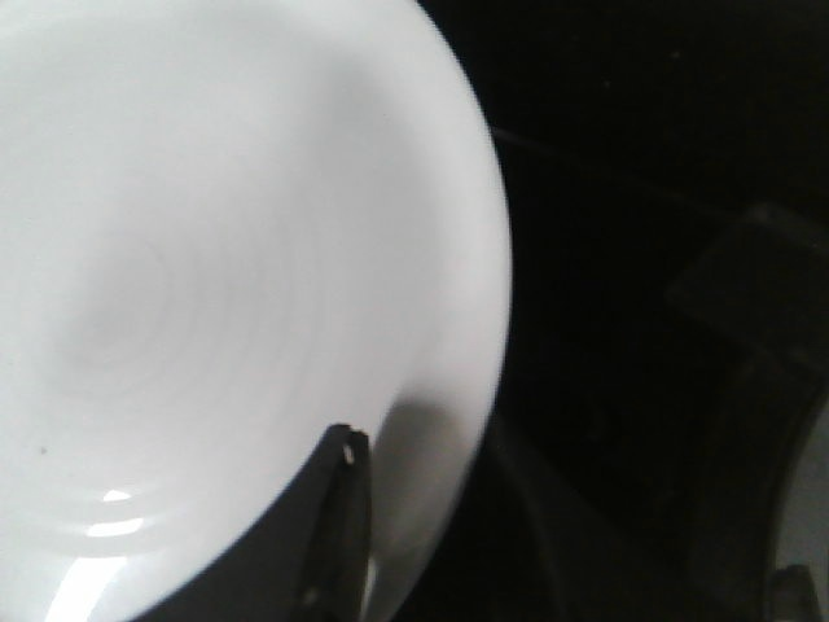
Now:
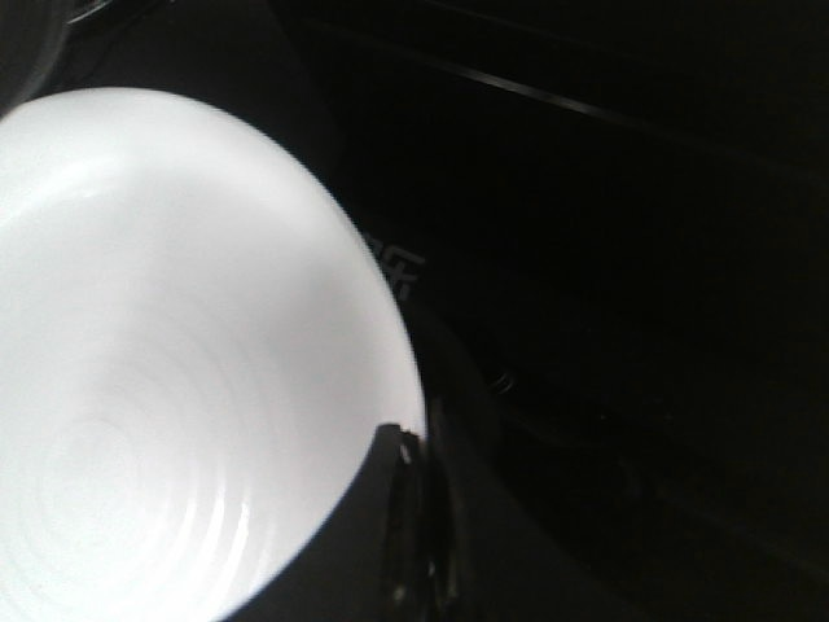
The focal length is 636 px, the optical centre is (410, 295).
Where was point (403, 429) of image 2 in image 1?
on the gripper
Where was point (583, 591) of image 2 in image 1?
on the gripper
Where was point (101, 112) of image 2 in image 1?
out of view
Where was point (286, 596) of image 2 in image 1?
on the gripper
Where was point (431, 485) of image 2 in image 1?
on the gripper
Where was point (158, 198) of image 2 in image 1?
out of view
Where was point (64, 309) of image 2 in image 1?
out of view
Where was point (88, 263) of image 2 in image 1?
out of view
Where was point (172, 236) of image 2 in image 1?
out of view
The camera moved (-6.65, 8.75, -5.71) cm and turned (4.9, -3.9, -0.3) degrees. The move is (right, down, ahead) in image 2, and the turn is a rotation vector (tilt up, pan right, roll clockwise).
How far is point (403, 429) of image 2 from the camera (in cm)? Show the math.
Match in image 1: it moves with the camera, so can't triangulate
Depth: about 10.8 cm
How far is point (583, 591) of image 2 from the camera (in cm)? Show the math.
Match in image 1: it moves with the camera, so can't triangulate
Depth: about 6.5 cm
